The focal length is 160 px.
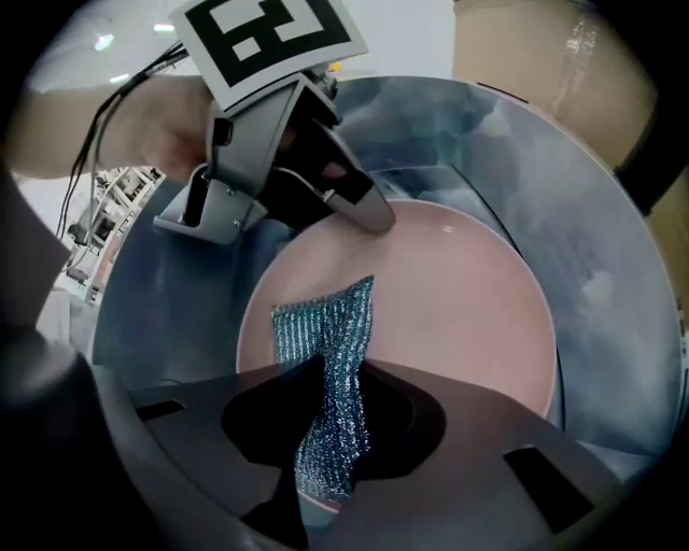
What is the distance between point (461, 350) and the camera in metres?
0.110

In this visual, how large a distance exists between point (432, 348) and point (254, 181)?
162 mm

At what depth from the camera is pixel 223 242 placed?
0.097 m

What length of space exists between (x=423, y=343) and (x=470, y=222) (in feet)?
0.368

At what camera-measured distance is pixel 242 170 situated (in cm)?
6.0

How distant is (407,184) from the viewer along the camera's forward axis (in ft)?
0.647

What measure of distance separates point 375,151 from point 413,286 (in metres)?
0.186

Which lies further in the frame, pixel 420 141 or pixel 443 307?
pixel 420 141

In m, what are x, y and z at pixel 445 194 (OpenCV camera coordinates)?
(0.134, -0.107, 0.183)

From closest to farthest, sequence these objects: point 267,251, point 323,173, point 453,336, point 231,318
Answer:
point 323,173 → point 453,336 → point 231,318 → point 267,251

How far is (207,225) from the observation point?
0.084 metres

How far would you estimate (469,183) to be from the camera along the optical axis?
0.183 meters

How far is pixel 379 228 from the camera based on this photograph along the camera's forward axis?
13.0 cm

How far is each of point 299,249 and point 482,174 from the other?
0.803ft

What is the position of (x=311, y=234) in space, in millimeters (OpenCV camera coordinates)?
(-27, -34, 133)

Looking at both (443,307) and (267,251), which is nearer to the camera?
(443,307)

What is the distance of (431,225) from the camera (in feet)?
0.441

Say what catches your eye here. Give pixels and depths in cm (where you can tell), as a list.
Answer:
- pink plate (452,291): 12.6 cm
- blue-silver mesh scrubber (335,344)
